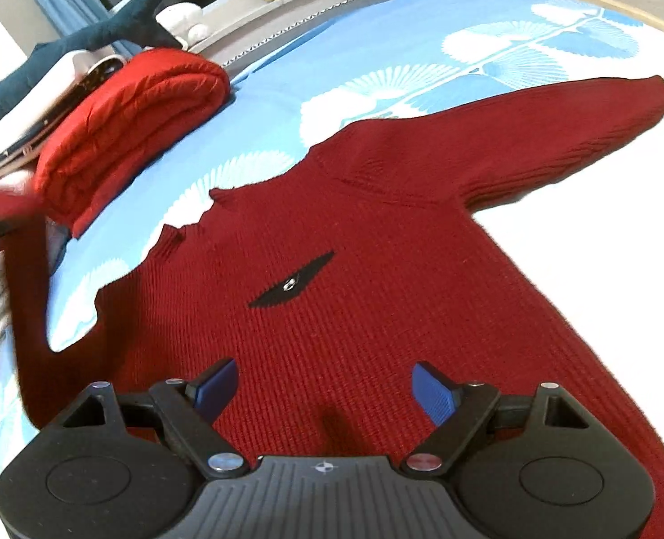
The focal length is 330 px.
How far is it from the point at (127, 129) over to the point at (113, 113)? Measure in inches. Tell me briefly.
2.3 in
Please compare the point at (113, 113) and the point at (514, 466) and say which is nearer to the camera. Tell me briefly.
That's the point at (514, 466).
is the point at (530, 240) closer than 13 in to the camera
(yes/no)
Yes
